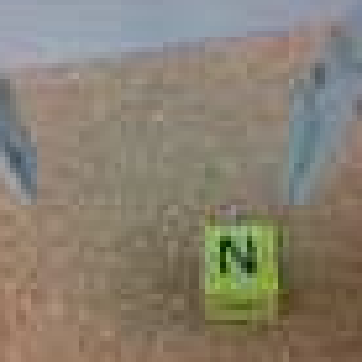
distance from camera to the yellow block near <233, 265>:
26 cm
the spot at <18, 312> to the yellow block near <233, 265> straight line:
12 cm
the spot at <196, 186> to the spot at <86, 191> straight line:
7 cm
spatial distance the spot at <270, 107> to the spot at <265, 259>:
13 cm
